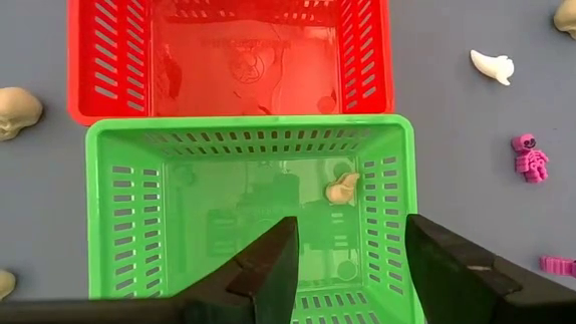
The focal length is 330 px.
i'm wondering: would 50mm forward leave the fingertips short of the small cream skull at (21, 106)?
Yes.
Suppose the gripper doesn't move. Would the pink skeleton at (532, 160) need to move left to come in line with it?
Yes.
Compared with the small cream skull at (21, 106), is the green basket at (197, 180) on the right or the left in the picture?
Right.
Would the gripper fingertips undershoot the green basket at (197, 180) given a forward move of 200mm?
No.
